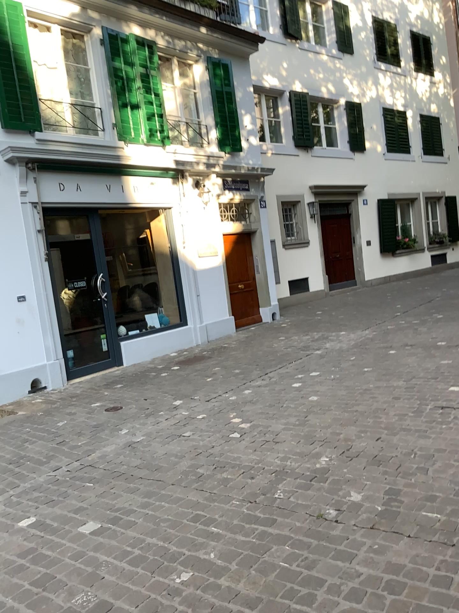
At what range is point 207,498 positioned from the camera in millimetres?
3092

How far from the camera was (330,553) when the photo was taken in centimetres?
233

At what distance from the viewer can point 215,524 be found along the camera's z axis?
9.00 ft

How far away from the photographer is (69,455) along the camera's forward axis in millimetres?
4301

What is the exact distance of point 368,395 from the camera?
189 inches

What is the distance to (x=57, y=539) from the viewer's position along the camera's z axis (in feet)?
9.39

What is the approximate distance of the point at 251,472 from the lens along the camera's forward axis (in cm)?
340

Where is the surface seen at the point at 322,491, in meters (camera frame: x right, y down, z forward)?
(0.55, 1.11, 2.96)

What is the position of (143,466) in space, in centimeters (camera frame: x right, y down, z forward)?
(-63, 124, 380)

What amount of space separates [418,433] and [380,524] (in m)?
1.28

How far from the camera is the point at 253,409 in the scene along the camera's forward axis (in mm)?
4957

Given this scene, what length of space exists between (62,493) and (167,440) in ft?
3.48

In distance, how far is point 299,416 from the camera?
4488 millimetres

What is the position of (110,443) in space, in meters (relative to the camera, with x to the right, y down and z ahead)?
(-1.04, 1.26, 4.49)

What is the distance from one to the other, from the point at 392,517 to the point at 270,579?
0.75 m
